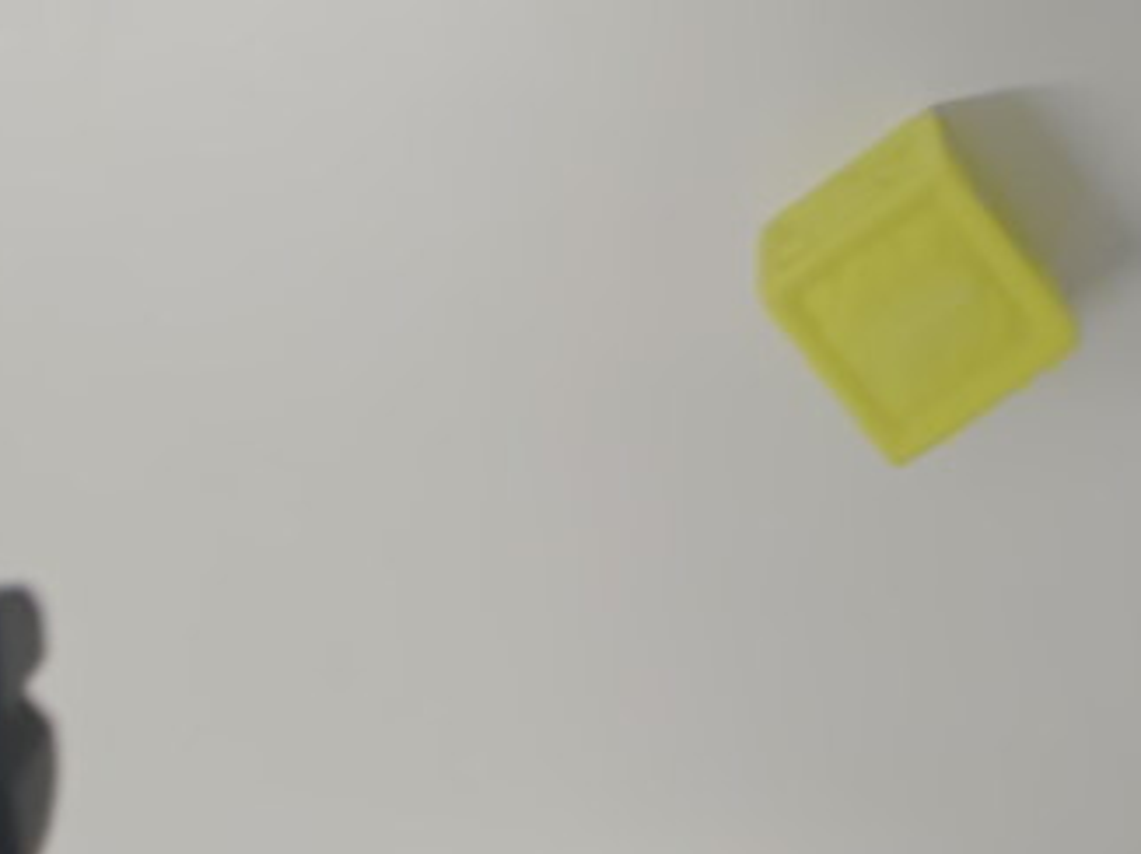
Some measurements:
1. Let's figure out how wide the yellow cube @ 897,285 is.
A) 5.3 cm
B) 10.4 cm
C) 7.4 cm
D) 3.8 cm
A) 5.3 cm
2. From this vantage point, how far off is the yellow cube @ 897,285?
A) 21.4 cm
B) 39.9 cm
B) 39.9 cm
